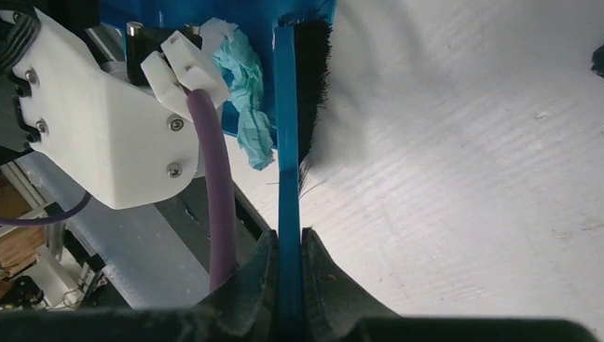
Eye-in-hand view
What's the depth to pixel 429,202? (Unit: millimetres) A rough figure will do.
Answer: 214
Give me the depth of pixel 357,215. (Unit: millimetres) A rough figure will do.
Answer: 252
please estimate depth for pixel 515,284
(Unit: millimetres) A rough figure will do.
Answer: 206
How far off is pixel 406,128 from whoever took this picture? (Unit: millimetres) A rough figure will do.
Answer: 201
